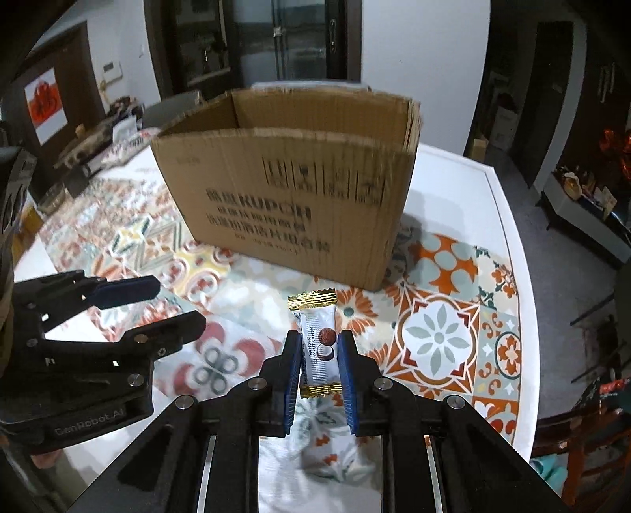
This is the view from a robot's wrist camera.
Say the depth of the spot at pixel (x=154, y=99).
A) 0.669 m
B) 1.268 m

B

Say the depth of the spot at pixel (x=159, y=306).
A) 0.233 m
B) 0.120 m
C) 0.062 m

A

Say the depth of the spot at pixel (x=404, y=317).
A) 0.220 m
B) 0.118 m

A

Say the depth of the spot at pixel (x=516, y=250).
A) 0.494 m
B) 0.923 m
C) 0.141 m
D) 0.264 m

D

Say the depth of the spot at pixel (x=150, y=126).
A) 1.388 m
B) 2.750 m
C) 5.450 m
D) 0.700 m

D

Say the depth of the spot at pixel (x=144, y=187).
A) 0.403 m
B) 0.232 m

A

What distance separates the spot at pixel (x=159, y=306) from the spot at pixel (x=154, y=99)?
A) 9.820 m
B) 2.150 m
C) 3.567 m
D) 5.919 m

B

For the log: distance between the spot at pixel (x=516, y=250) and the spot at pixel (x=404, y=317)?
A) 0.431 m
B) 0.221 m
C) 0.113 m

B

